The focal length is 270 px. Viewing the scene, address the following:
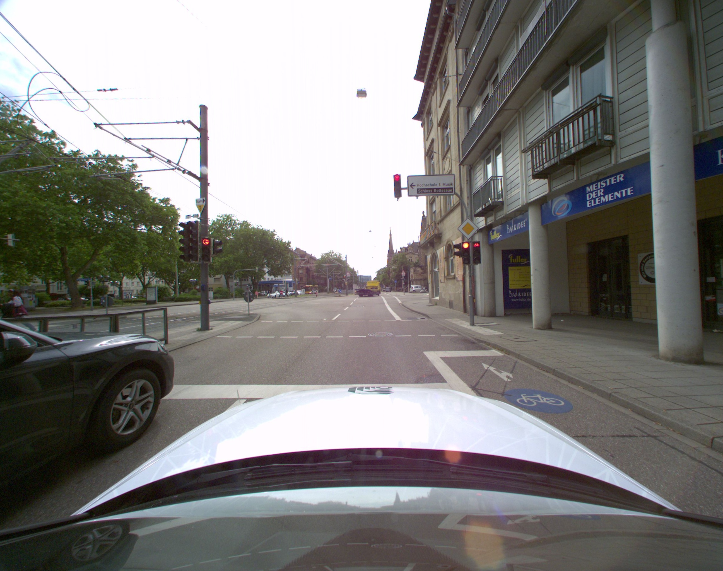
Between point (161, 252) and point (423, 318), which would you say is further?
point (161, 252)

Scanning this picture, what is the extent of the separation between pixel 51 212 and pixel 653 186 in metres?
37.3

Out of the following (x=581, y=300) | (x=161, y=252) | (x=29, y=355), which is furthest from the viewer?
(x=161, y=252)

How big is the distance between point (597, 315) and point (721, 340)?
505cm

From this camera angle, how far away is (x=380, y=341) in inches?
286

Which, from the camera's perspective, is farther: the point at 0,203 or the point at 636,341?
the point at 0,203

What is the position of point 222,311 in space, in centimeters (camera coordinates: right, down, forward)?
(-1031, 191, 1936)

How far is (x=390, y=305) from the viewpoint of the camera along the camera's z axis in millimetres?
23468

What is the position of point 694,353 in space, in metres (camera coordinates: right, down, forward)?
(6.10, 1.28, 5.03)

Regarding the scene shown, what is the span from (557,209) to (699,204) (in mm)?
3578

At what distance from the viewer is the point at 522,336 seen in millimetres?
7180

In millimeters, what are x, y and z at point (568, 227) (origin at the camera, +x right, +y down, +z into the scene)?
(8984, -2504, 12049)

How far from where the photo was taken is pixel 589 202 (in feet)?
21.8

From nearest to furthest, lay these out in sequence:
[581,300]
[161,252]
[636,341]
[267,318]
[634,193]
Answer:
[634,193], [636,341], [581,300], [267,318], [161,252]

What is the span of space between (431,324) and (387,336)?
122 inches

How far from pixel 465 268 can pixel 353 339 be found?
26.5 feet

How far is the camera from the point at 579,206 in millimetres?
6886

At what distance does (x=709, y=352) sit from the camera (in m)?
5.04

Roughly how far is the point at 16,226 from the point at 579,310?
4332 cm

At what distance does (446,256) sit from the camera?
54.8 feet

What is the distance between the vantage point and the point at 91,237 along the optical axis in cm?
3149

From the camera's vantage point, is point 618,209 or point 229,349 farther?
point 618,209

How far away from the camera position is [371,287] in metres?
49.1
